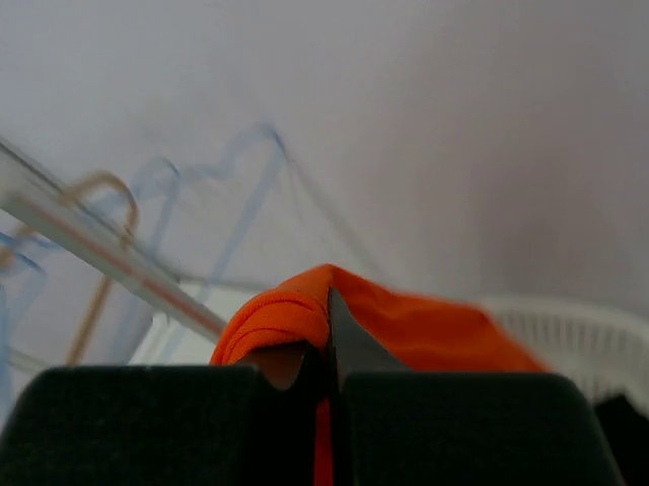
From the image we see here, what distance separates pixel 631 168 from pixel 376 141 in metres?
0.192

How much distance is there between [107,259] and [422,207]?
0.933ft

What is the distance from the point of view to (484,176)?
33.9 centimetres

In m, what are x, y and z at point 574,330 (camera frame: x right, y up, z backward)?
(0.261, -0.091, -0.418)

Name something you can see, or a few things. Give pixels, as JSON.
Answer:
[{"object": "orange cloth", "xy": [406, 329]}]

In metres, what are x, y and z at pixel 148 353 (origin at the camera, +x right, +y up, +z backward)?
(-0.374, -0.224, -0.815)

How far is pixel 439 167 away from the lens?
1.149 ft

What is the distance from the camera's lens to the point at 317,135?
14.64 inches

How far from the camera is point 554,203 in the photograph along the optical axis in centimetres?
33.5

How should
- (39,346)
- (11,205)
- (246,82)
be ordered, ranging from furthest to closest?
(39,346)
(246,82)
(11,205)

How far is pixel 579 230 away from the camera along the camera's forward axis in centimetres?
34.9

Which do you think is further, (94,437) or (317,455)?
(317,455)

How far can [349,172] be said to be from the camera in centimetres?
40.1

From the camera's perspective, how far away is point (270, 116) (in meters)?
0.375

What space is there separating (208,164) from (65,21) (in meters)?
0.191

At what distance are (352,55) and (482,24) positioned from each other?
0.299 feet

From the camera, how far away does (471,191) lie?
14.18 inches

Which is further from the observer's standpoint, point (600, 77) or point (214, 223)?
point (214, 223)
